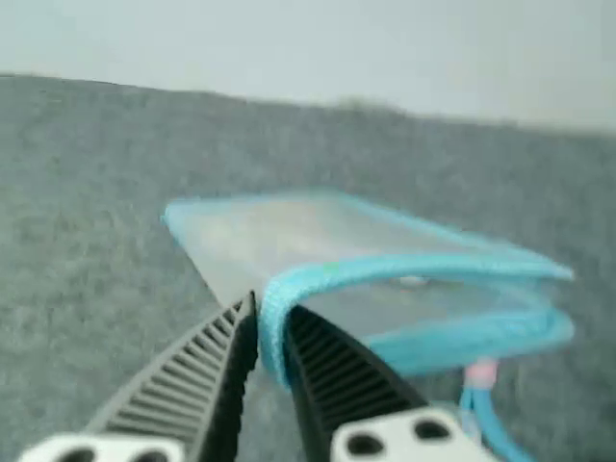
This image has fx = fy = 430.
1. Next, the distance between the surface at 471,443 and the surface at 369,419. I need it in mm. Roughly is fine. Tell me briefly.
Straight line: 18 mm.
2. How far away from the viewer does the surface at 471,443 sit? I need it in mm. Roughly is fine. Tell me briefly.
That's 71 mm.
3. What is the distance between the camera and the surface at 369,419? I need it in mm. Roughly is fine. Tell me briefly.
Approximately 81 mm.
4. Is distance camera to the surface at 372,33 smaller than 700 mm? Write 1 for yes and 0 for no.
1
